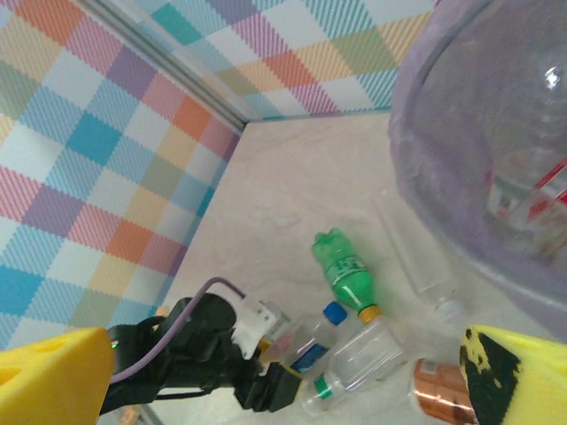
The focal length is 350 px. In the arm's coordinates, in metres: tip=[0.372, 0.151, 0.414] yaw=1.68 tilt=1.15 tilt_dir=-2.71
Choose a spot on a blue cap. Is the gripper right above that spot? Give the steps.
Blue cap: at (334, 312)
Going straight down, the gripper lands at: (507, 416)
Error right in the picture ≈ -0.171 m
Error up in the picture ≈ 0.136 m
Picture right, in the arm's axes = (cos(yaw), sin(yaw)) = (cos(1.68), sin(1.68)) = (-0.109, 0.994)
Picture up, in the arm's axes = (-sin(yaw), cos(yaw)) = (-0.994, -0.109)
Move = error right · picture right + error up · picture up = -0.171 · (-0.109, 0.994) + 0.136 · (-0.994, -0.109) = (-0.117, -0.185) m
Goal = tip + move = (0.372, 0.151) + (-0.117, -0.185) = (0.255, -0.034) m
Length of the move = √((-0.117)² + (-0.185)²) = 0.219 m
Lined up (within 0.02 m)? 0.219 ≥ 0.02, so no
